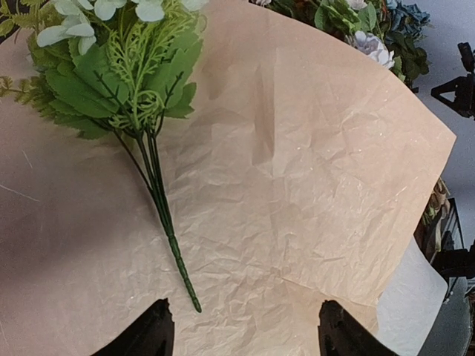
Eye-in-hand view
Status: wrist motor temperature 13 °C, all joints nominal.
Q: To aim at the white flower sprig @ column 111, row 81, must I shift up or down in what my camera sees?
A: Up.
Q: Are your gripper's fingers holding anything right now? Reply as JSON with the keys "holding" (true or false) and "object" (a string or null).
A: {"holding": false, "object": null}
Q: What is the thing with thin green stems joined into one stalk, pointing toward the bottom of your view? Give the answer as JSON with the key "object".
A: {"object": "artificial flower bunch"}
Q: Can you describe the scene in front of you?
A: A bunch of what look like artificial flowers, with white petals and green leaves, lies on a large sheet of crumpled, peach-brown paper. More flowers in pale and bluish tones are at the upper right, beyond the edge of the paper. Two dark gripper fingertips show at the bottom of the view.
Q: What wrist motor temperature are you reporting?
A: 13 °C
